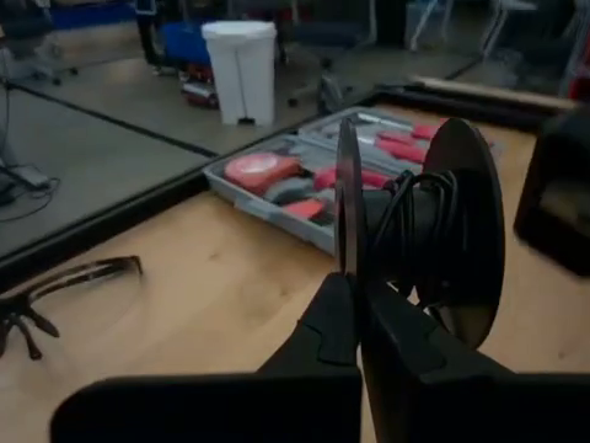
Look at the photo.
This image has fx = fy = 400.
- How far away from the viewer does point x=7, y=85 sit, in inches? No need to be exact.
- It's roughly 148in from the lens.
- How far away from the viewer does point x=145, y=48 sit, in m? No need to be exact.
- Roughly 3.73m.
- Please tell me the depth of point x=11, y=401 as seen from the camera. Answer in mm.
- The camera is 220mm from point x=11, y=401.
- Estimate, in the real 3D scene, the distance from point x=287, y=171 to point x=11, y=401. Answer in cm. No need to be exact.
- Straight line: 26cm.
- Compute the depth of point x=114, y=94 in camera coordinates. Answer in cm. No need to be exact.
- 351cm from the camera.
